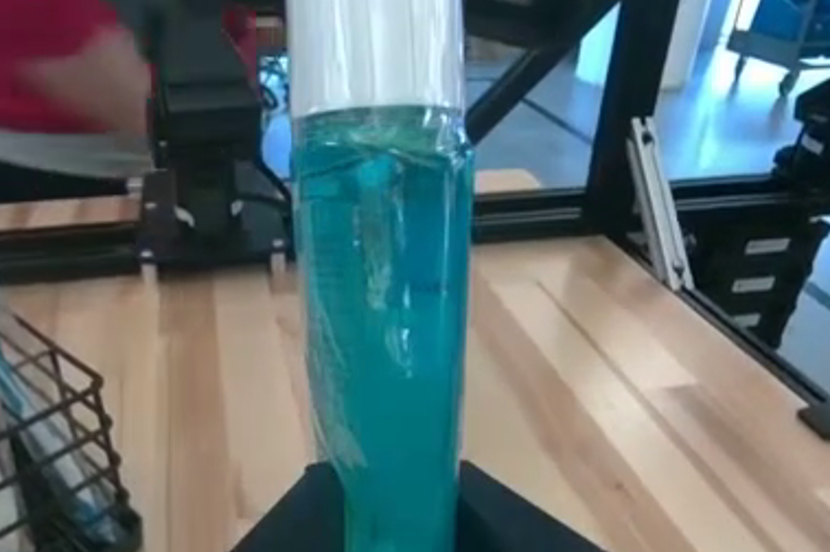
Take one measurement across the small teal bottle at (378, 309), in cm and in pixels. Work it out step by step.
Physical span ≈ 1.9 cm
Edges: (305, 312), (465, 306)
Span in the image = √((465 - 305)² + (312 - 306)²) = 160 px
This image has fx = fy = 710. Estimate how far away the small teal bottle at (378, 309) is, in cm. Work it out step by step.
Depth = focal length × physical span / span in the image = 710 × 1.9 / 160 = 8.4 cm
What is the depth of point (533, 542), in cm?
7.8
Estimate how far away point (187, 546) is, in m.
0.35
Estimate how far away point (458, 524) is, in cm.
8.9
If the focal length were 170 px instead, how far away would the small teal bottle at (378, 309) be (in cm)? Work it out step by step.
Depth = focal length × physical span / span in the image = 170 × 1.9 / 160 = 2.0 cm
